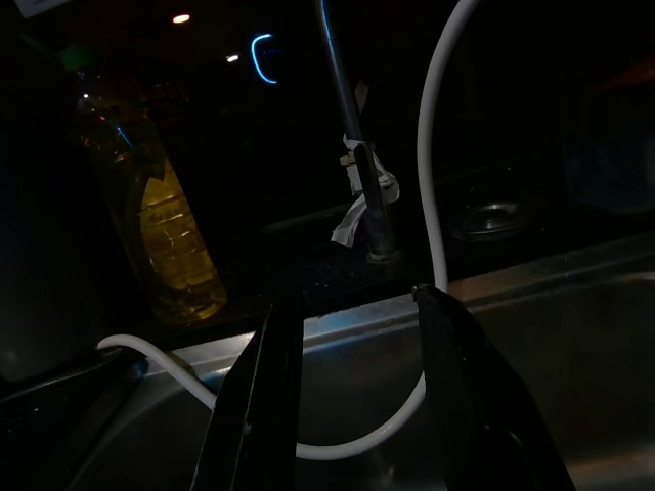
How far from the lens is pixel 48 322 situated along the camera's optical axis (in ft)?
1.223

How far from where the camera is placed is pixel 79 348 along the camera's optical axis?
0.389m

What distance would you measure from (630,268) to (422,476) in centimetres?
25.4

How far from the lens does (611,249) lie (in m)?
0.338

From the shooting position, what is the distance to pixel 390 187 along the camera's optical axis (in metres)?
0.337

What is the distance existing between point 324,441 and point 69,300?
27.1 cm

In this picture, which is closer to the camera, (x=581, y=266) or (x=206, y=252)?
(x=581, y=266)

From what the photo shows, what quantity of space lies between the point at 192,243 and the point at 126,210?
2.75 inches

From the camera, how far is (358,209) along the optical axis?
349 mm

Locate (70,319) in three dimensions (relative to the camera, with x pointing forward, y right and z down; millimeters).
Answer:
(384, -240, 80)

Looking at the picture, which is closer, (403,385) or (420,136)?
(420,136)

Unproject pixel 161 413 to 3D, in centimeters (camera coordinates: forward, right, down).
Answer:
(34.9, -14.1, 15.3)

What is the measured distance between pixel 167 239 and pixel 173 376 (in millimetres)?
127

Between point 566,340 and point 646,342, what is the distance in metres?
0.056

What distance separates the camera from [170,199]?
15.10 inches

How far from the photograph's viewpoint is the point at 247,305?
1.336 feet

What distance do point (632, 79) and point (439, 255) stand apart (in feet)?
0.674

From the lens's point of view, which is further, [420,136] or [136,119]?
[136,119]

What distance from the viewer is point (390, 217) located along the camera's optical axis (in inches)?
13.46

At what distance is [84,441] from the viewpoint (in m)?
0.312

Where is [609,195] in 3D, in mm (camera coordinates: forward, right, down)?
(358, 244, -33)
